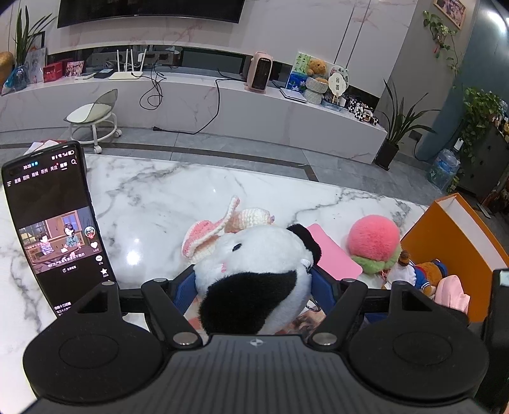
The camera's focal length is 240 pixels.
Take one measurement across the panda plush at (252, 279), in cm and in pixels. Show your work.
Physical size: about 6.4 cm
Opposite edges: (195, 280), (311, 278)
Apparent size = sqrt((311 - 195)^2 + (280 - 278)^2) = 116 px
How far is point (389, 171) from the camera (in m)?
1.74
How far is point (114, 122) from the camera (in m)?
1.09
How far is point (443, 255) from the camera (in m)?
0.32
